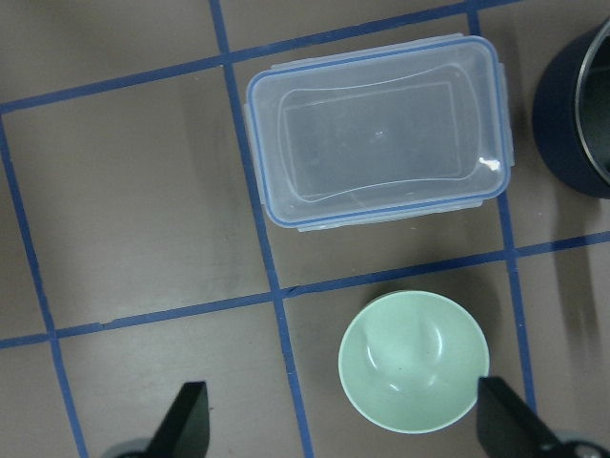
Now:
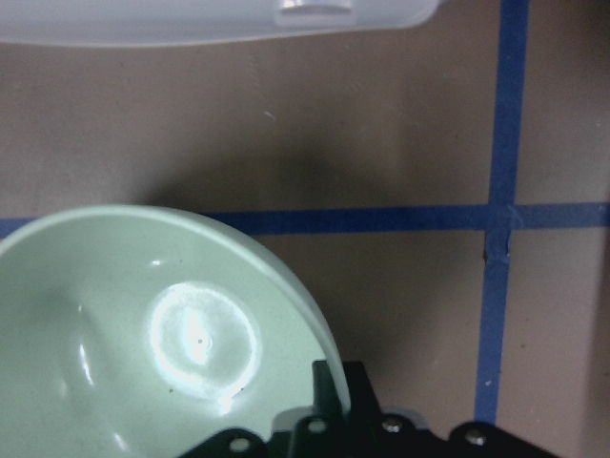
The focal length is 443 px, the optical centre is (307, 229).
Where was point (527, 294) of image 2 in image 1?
[528, 283]
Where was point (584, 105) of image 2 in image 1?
[532, 207]
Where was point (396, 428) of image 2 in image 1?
on the gripper
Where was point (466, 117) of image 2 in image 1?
[489, 219]
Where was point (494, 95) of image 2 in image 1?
[497, 209]
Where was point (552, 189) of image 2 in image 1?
[528, 240]
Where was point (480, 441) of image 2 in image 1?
on the gripper
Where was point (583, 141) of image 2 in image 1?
[535, 220]
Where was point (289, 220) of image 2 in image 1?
[426, 268]
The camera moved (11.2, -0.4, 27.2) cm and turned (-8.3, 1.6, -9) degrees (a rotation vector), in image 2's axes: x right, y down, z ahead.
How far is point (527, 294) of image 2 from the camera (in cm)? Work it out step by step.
Match in image 1: (528, 283)
Lens distortion: small
With the camera's turn undone = (528, 283) rotated by (8.3, -1.6, 9) degrees = (504, 251)
Parallax in y = 251 - 294 = -43 px
Pixels from centre = 251 - 229 = 22 px
Depth = (focal length * move down - pixels from centre * move ahead) / parallax = (443 * (-0.4) - 22 * 27.2) / (-43) = (-177.2 - 598.4) / (-43) = -775.6 / (-43) = 18.0 cm
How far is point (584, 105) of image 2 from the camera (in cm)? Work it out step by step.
Match in image 1: (532, 207)
Lens distortion: small
With the camera's turn undone = (532, 207) rotated by (8.3, -1.6, 9) degrees = (525, 178)
Parallax in y = 178 - 105 = 73 px
Pixels from centre = 178 - 229 = -51 px
Depth = (focal length * move down - pixels from centre * move ahead) / parallax = (443 * (-0.4) - (-51) * 27.2) / 73 = (-177.2 - (-1387.2)) / 73 = 1210 / 73 = 16.6 cm
